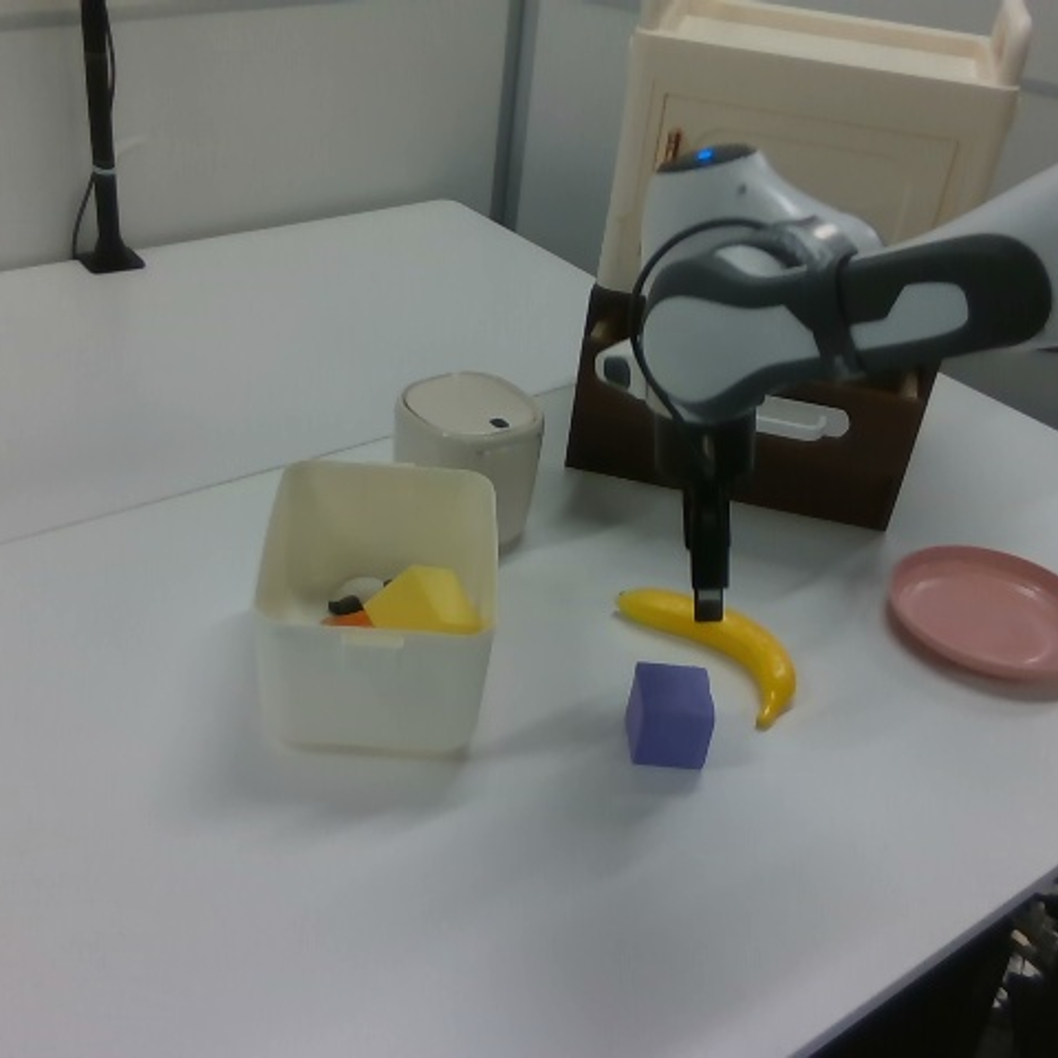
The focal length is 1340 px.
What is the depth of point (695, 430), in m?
0.97
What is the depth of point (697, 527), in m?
0.97
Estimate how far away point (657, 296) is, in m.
0.82
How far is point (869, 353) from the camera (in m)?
0.74
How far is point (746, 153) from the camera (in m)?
0.89
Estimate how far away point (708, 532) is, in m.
0.97
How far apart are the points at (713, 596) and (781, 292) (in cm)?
31.7
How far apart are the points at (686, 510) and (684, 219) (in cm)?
23.1
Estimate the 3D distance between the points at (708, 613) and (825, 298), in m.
0.34
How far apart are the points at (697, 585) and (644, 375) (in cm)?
15.8
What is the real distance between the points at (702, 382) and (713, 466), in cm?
17.9
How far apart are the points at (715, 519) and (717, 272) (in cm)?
23.2
